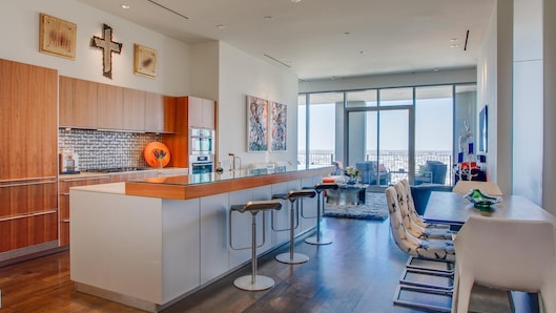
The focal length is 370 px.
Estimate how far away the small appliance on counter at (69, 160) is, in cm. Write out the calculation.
Edge pixels: (69, 149), (69, 174)
Physical span ≈ 32.4 cm
Span in the image = 174 - 149 = 25 px
Distance from the camera = focal length × physical span / span in the image = 370 × 32.4 / 25 = 479.5 cm
